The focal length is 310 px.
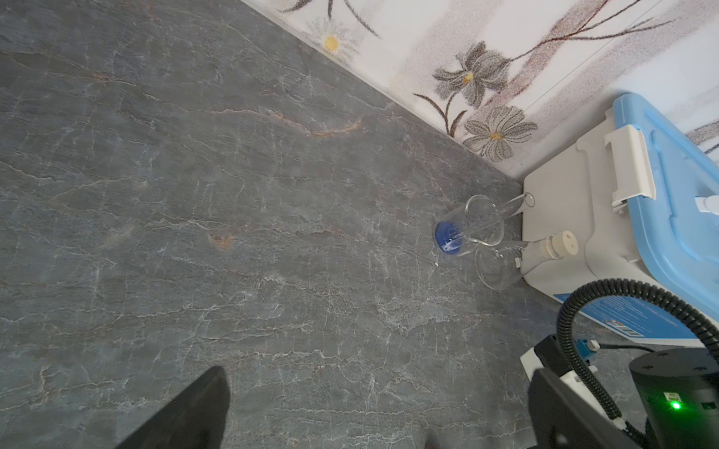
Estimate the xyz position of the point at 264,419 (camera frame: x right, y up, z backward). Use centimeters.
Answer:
(-7.7, -14.9, -26.6)

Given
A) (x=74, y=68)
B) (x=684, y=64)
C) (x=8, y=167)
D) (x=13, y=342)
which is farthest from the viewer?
(x=684, y=64)

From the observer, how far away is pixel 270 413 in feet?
0.883

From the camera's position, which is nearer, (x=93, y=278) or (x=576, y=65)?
(x=93, y=278)

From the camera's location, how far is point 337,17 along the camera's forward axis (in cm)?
39.9

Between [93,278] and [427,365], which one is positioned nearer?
[93,278]

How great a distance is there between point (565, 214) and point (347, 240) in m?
0.296

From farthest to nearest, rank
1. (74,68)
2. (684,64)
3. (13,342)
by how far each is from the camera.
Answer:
(684,64) → (74,68) → (13,342)

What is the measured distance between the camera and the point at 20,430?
0.212m

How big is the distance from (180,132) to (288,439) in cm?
27.7

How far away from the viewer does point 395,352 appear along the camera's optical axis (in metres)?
0.330

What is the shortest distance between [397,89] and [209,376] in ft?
1.466

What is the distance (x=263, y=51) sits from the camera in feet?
1.222

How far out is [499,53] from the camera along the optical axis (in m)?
0.389

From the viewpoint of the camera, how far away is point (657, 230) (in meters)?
0.288

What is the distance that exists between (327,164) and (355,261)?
111mm

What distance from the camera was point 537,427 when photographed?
3.46 inches

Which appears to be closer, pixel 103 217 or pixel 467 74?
pixel 103 217

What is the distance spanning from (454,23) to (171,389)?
0.456 metres

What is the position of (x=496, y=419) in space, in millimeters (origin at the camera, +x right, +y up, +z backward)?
(157, -207, -356)

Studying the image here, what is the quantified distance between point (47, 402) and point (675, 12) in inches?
25.33

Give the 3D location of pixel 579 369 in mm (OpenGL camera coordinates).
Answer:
(186, -114, -258)

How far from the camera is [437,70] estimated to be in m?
0.426
